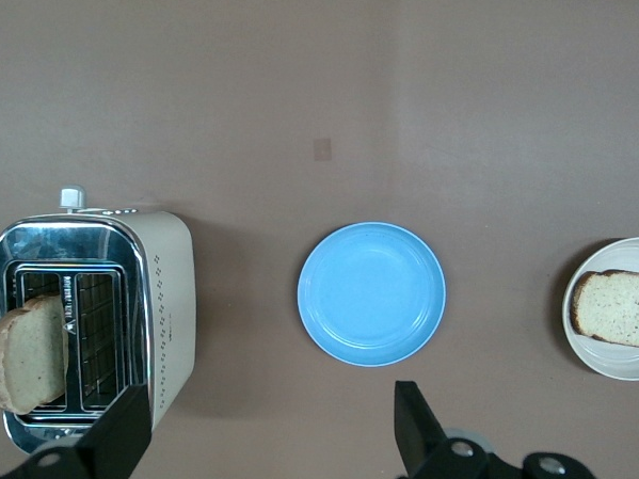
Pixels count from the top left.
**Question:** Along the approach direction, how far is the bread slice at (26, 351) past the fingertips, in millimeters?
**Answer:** 209 mm more.

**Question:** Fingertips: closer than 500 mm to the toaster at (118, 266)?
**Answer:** Yes

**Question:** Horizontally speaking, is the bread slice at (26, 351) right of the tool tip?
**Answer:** No

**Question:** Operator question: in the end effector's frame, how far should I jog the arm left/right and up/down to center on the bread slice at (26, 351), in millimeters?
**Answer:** It's 244 mm to the left and 63 mm down in the gripper's frame.

